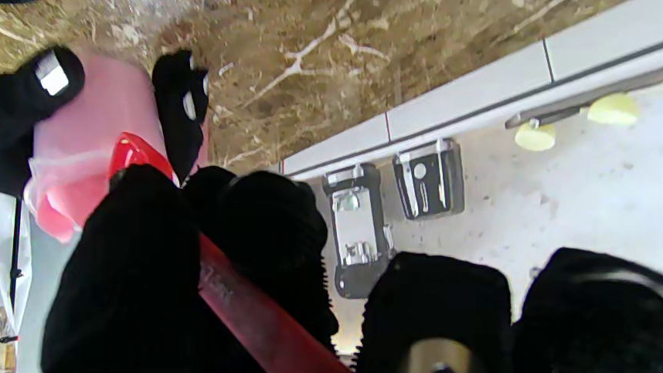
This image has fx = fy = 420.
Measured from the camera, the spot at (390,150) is 27.9 inches away.
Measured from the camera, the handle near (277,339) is 2.8 inches away.
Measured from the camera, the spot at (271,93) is 20.8 inches away.
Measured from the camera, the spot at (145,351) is 2.3 inches away.
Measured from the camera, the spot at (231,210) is 3.5 inches away.
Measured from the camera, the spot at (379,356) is 2.4 inches away.
